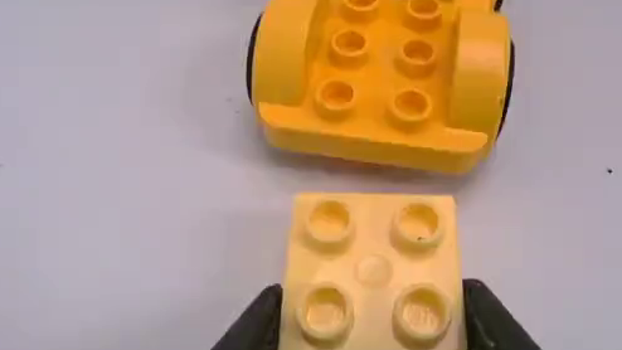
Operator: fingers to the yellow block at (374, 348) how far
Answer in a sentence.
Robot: From the fingertips, the distance to the yellow block at (374, 348) comes to 0.019 m.
